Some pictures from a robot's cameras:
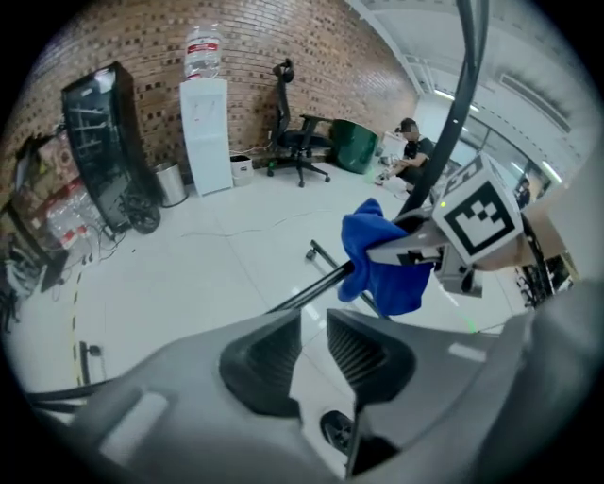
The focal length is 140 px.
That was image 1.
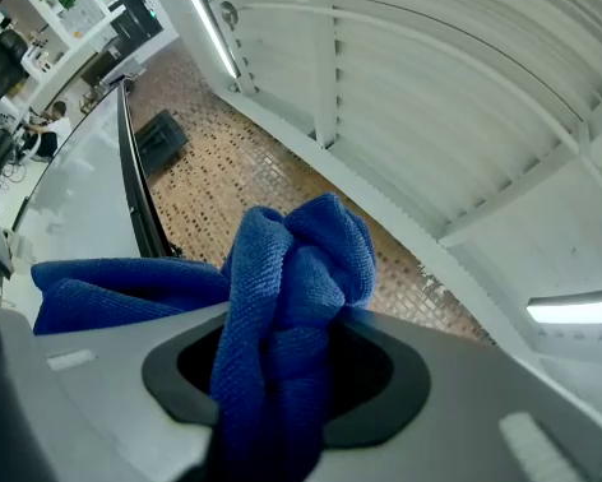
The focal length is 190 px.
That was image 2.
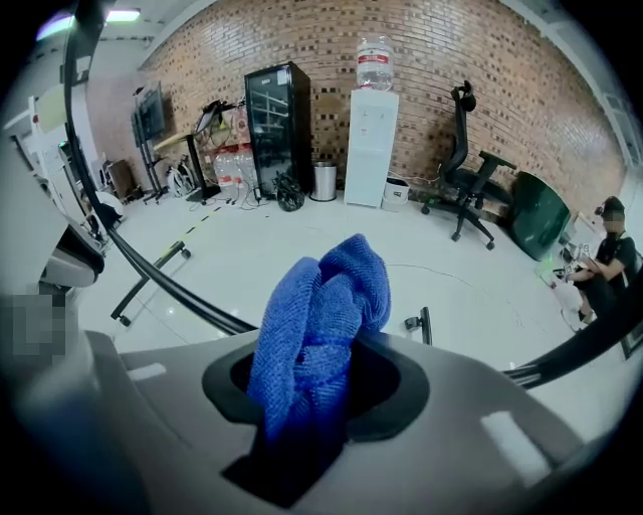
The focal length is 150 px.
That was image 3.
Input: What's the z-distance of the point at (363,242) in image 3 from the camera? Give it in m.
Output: Around 0.102 meters.
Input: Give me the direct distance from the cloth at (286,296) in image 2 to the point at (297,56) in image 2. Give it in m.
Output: That's roughly 1.880 meters.
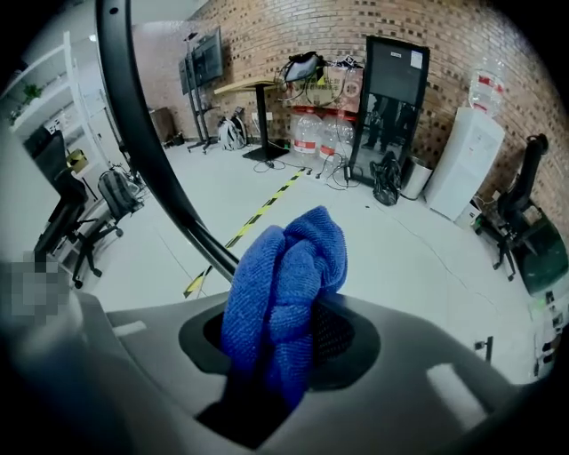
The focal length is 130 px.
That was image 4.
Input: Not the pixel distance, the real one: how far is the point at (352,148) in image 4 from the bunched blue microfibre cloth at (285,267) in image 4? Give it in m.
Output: Around 1.053 meters.
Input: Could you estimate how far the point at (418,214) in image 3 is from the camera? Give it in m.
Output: 1.095 meters from the camera.
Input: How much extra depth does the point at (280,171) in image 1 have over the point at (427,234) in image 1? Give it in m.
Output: My estimate is 1.330 meters.
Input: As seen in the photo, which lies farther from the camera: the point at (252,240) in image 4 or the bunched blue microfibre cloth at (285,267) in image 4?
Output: The point at (252,240) in image 4 is the farther one.
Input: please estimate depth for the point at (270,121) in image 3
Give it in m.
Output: 0.833 meters, roughly.
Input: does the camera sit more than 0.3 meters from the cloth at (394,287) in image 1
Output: No
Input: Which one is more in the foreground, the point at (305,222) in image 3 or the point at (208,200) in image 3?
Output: It looks like the point at (305,222) in image 3 is nearer.
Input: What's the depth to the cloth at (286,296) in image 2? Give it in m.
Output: About 0.088 meters.
